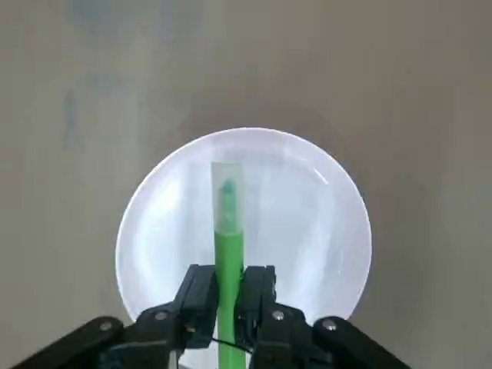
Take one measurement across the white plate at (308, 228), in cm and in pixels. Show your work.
Real span ≈ 17.8 cm
Opposite edges: (120, 223), (369, 226)
Span in pixels = √((369 − 120)² + (226 − 223)²) = 249 px
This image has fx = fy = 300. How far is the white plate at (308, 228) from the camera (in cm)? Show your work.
Depth = focal length × real span / span in pixels = 300 × 17.8 / 249 = 21.4 cm
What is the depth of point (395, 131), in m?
0.23
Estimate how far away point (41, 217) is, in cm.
20.6
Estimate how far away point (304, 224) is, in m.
0.23
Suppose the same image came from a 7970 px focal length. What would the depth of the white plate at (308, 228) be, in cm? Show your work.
Depth = focal length × real span / span in pixels = 7970 × 17.8 / 249 = 569.7 cm
